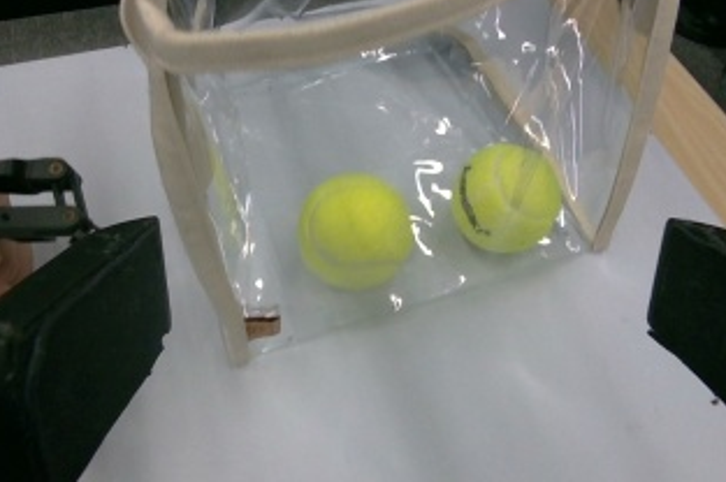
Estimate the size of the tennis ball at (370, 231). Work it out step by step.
Actual span ≈ 6.6 cm
Edge pixels: (300, 231), (411, 231)
Span in the image = 411 - 300 = 111 px
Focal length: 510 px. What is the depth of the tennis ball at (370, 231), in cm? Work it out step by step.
Distance from the camera = focal length * actual span / span in the image = 510 * 6.6 / 111 = 30.3 cm
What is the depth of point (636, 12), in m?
0.247
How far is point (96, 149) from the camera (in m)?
0.351
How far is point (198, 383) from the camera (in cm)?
28.0
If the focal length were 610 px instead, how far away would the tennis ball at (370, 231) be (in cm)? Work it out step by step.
Distance from the camera = focal length * actual span / span in the image = 610 * 6.6 / 111 = 36.3 cm
